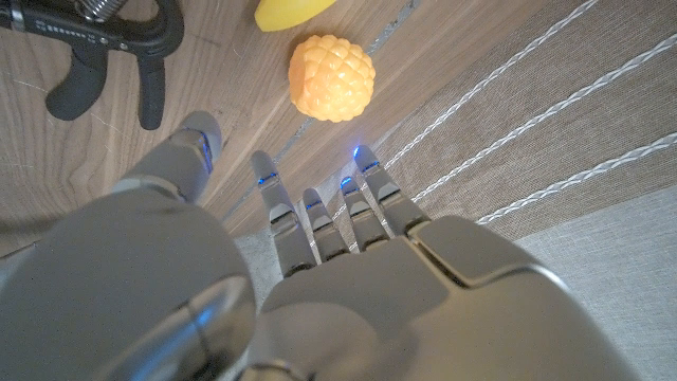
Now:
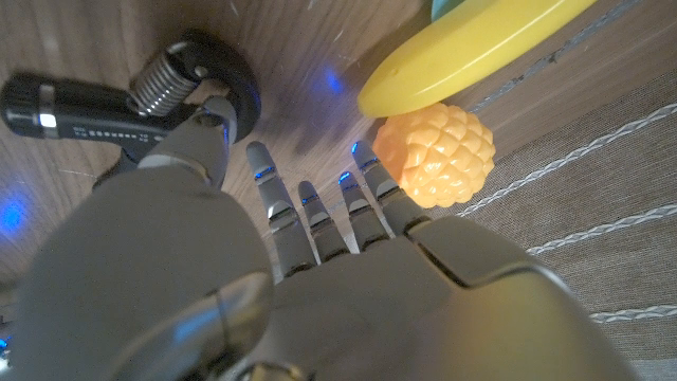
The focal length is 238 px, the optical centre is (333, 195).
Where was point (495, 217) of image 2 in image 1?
[416, 158]
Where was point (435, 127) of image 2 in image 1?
[323, 48]
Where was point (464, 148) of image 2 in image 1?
[347, 65]
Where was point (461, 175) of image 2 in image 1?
[348, 86]
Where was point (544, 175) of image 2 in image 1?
[446, 118]
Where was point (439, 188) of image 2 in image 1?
[332, 96]
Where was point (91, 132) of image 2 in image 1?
[49, 27]
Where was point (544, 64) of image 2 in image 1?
[409, 10]
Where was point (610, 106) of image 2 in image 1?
[485, 57]
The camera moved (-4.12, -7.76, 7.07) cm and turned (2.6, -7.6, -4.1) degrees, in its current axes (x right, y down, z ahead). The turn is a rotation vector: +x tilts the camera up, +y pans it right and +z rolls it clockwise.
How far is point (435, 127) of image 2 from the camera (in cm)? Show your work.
Same point in image 1: (323, 48)
Lens distortion: small, but non-square pixels can throw off triangulation
Depth by eye ≈ 16.9 cm
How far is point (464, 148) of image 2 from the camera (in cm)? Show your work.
Same point in image 1: (347, 65)
Lens distortion: small, but non-square pixels can throw off triangulation
Depth by eye ≈ 17.4 cm
